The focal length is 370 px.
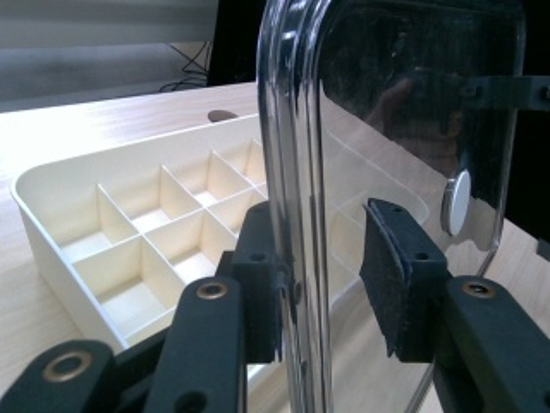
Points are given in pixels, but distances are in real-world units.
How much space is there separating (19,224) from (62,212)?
52 millimetres

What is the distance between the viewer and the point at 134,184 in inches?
12.64

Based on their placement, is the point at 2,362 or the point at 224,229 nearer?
the point at 2,362

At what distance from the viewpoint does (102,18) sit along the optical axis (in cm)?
143.0

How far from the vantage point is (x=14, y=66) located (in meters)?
1.60

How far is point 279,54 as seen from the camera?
0.225 ft

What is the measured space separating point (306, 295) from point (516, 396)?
1.70 inches

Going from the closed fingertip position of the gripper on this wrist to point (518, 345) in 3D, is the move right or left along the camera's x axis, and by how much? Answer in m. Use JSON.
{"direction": "right", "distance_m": 0.021}

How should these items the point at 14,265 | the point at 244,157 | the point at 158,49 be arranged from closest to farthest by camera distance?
the point at 14,265 < the point at 244,157 < the point at 158,49

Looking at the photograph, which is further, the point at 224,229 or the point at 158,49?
the point at 158,49

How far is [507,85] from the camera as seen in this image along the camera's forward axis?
26.4 centimetres

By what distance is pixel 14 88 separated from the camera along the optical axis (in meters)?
1.50

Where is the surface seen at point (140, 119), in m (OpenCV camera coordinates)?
(-0.165, -0.107, 0.464)

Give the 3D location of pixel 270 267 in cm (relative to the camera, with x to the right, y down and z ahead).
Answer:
(-0.1, 1.2, 7.7)

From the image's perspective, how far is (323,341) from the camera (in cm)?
8.3

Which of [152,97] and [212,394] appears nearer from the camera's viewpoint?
[212,394]

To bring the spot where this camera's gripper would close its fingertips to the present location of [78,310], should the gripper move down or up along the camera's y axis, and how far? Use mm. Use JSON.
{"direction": "down", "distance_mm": 56}

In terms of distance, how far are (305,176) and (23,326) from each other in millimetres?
261

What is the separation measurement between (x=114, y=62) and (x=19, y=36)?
23.07 inches

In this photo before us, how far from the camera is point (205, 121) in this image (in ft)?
1.67

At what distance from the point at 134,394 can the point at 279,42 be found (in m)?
0.07

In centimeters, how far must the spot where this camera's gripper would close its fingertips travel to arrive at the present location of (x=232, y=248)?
19.4

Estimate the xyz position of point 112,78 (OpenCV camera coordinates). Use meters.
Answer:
(-0.756, -0.599, 1.766)

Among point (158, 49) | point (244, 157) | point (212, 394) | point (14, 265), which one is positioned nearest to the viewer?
point (212, 394)

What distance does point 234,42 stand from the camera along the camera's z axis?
1417mm

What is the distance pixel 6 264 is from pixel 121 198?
0.303 ft

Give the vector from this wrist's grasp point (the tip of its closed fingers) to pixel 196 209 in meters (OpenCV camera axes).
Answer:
(-0.079, -0.005, 0.203)
